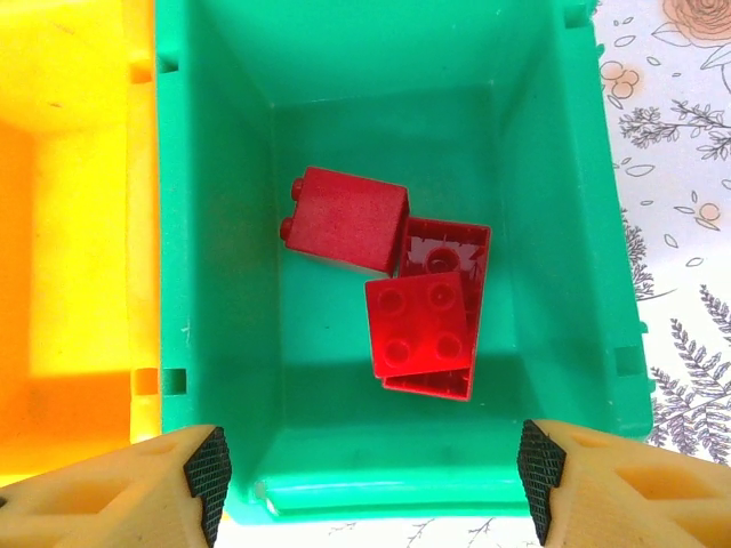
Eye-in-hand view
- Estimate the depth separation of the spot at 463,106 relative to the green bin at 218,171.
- 2.0 inches
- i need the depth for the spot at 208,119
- 5.4 inches
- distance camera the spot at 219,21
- 5.7 inches
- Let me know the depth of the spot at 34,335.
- 8.0 inches
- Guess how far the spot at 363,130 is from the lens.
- 7.8 inches
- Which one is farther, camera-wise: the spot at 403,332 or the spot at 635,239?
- the spot at 635,239
